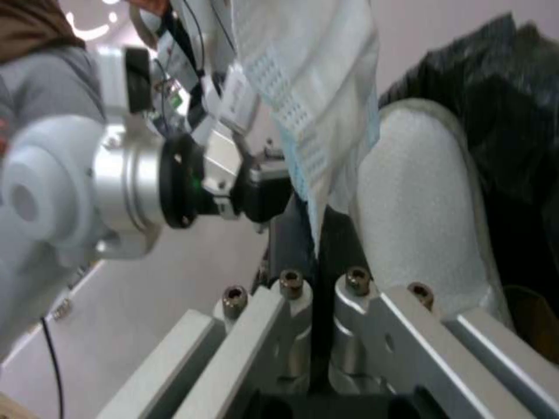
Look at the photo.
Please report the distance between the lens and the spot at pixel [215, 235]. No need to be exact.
It's about 25in away.
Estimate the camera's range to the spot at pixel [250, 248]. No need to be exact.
About 26in from the camera.
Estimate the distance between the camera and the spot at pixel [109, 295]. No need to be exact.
About 24in.
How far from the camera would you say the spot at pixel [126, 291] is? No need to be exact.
That's 25in.
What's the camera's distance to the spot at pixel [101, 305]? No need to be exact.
I'd estimate 24in.
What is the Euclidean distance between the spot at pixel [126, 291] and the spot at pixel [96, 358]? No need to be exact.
roughly 5in
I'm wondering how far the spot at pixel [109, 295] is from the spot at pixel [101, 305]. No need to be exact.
It comes to 1in.
